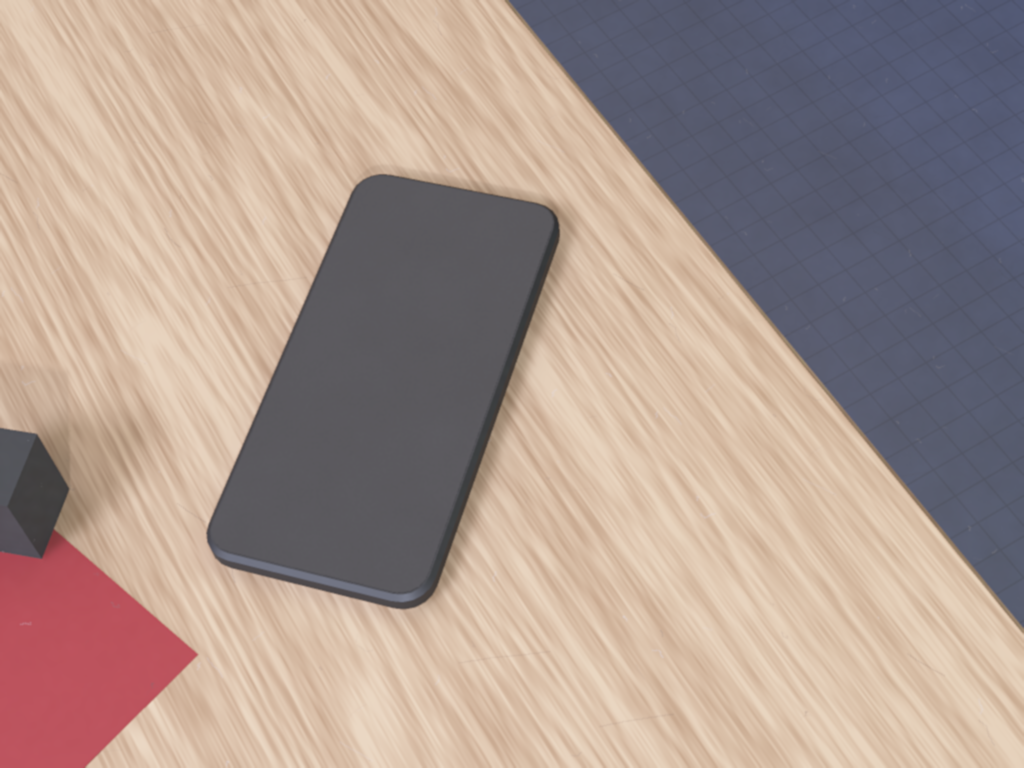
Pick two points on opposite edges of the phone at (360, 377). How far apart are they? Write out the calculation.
Actual size ≈ 7.0 cm
Edges: (283, 350), (494, 424)
Apparent size = √((494 - 283)² + (424 - 350)²) = 224 px
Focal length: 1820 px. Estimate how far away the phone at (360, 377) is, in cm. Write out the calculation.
Depth = focal length · actual size / apparent size = 1820 · 7.0 / 224 = 56.9 cm
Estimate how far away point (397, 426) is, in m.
0.535
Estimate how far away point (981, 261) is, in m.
1.521
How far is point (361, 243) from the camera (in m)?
0.572
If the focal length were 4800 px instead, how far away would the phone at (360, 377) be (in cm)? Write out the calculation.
Depth = focal length · actual size / apparent size = 4800 · 7.0 / 224 = 150.0 cm
